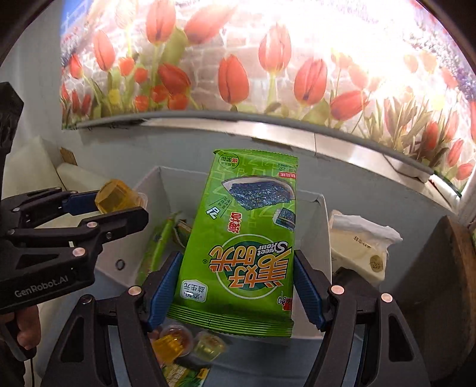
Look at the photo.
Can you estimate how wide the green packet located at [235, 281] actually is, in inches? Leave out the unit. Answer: 2.6
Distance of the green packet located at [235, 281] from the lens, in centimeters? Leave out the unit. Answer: 10.0
